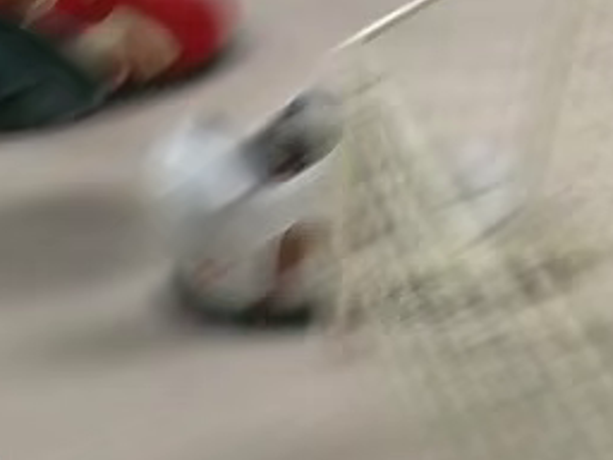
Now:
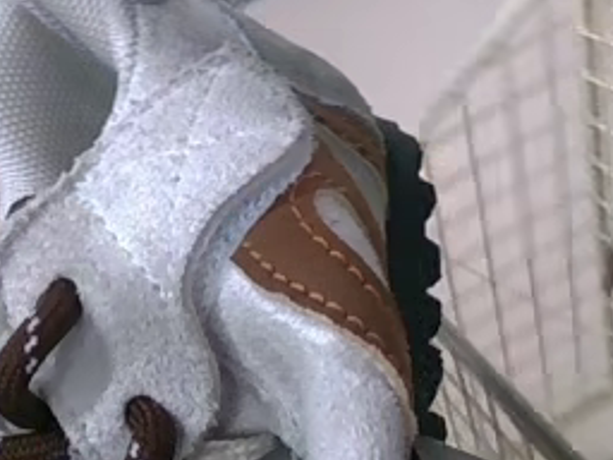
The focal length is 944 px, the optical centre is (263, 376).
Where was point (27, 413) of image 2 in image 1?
out of view
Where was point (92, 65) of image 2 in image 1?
out of view
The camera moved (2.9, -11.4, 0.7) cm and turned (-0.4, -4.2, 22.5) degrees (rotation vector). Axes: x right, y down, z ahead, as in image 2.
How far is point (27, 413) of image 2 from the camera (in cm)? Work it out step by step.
Same point in image 1: out of view, so can't triangulate
Depth by eye ≈ 10.6 cm
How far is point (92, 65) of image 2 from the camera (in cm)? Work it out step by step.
Same point in image 1: out of view, so can't triangulate
Depth by eye ≈ 11.9 cm
